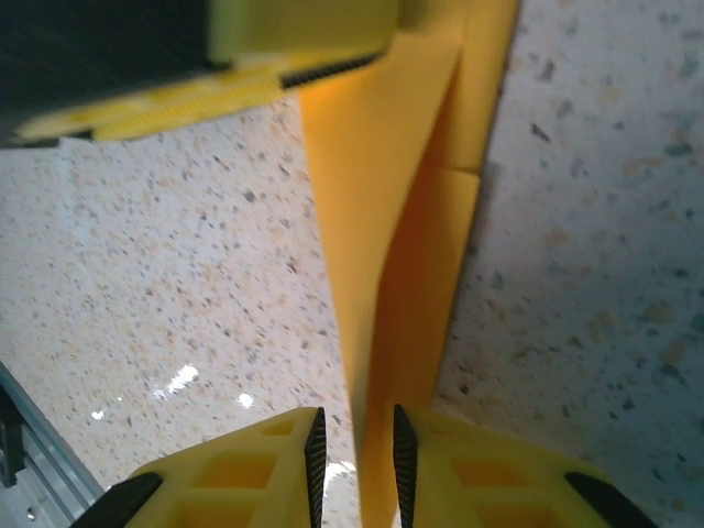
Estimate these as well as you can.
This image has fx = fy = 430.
The z-distance from the camera to pixel (x=471, y=94) is 0.081 metres.
Measured from the camera, the paper near (x=374, y=220) is 0.097 metres away.
A straight line from the paper near (x=374, y=220) to pixel (x=675, y=56) would be 0.059 metres long.
In this image, the depth of pixel (x=574, y=425) is roughly 0.083 metres.
